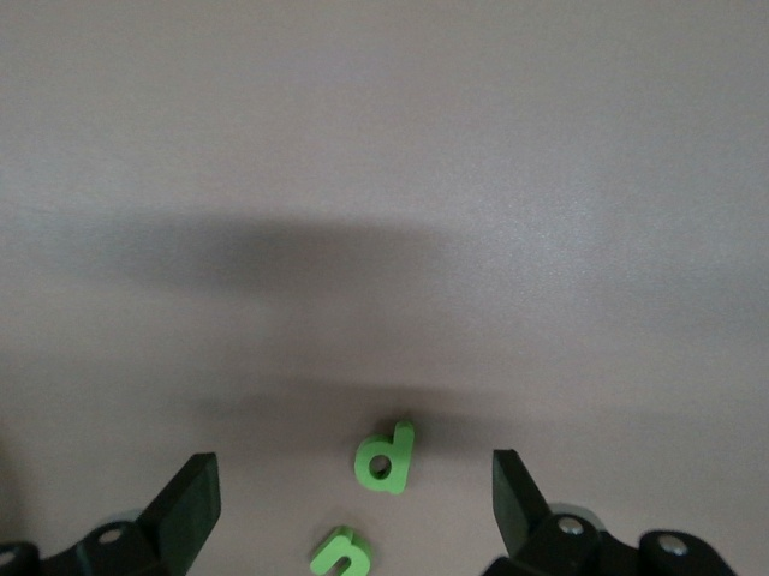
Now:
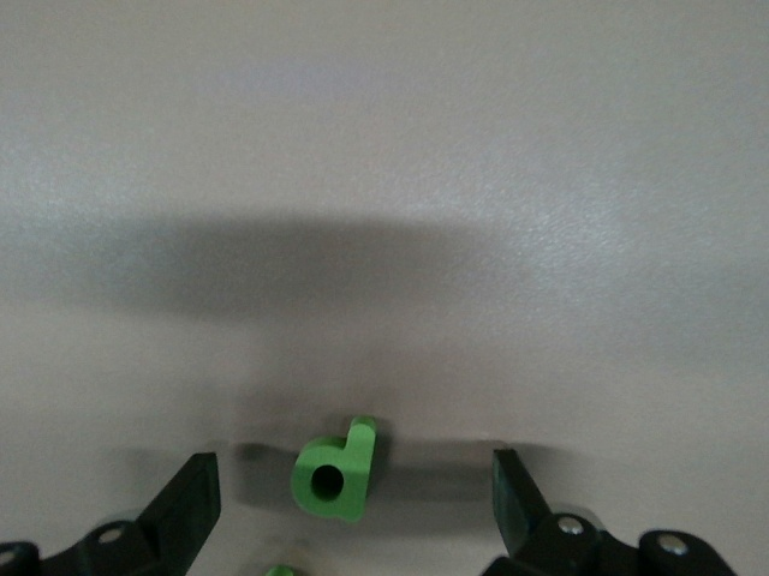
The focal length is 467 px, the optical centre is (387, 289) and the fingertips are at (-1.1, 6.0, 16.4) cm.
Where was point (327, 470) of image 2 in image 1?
[380, 458]
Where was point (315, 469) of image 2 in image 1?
[371, 458]
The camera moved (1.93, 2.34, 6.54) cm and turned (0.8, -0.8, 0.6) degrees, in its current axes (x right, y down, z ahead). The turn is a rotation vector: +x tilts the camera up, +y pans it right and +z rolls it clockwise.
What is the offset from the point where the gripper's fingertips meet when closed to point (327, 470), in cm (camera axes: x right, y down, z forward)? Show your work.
Match in image 1: (380, 458)
Lens distortion: small
With the camera's turn undone = (380, 458) rotated by (-0.8, 0.8, -0.6) degrees = (388, 465)
Disparity in x = 388 - 327 = 61 px
Pixels from centre = 388 - 387 = 1 px
Depth = (focal length * move right - pixels from centre * move ahead) / disparity = (467 * 1.93 - 1 * 6.54) / 61 = (901.31 - 6.54) / 61 = 894.77 / 61 = 14.7 cm
Right of the camera = (x - centre x) * depth / focal length = (327 - 387) * 14.7 / 467 = -1.9 cm
Down from the camera = (y - centre y) * depth / focal length = (470 - 289) * 14.7 / 467 = 5.7 cm
Offset = (right, down, depth) - fingertips = (-1.9, 5.7, 14.7) - (-1.1, 6.0, 16.4) = (-0.8, -0.3, -1.7) cm
Is that point where the fingertips would close? yes
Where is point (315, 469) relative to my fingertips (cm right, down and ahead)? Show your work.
Match in image 1: (371, 458)
Lens distortion: small
With the camera's turn undone = (371, 458) rotated by (-0.8, 0.8, -0.6) degrees = (379, 465)
Disparity in x = 379 - 315 = 64 px
Pixels from centre = 379 - 387 = -8 px
Depth = (focal length * move right - pixels from centre * move ahead) / disparity = (467 * 1.93 - (-8) * 6.54) / 64 = (901.31 - (-52.32)) / 64 = 953.63 / 64 = 14.9 cm
Right of the camera = (x - centre x) * depth / focal length = (315 - 387) * 14.9 / 467 = -2.3 cm
Down from the camera = (y - centre y) * depth / focal length = (469 - 289) * 14.9 / 467 = 5.7 cm
Offset = (right, down, depth) - fingertips = (-2.3, 5.7, 14.9) - (-1.1, 6.0, 16.4) = (-1.2, -0.3, -1.5) cm
Is that point where the fingertips would close? yes
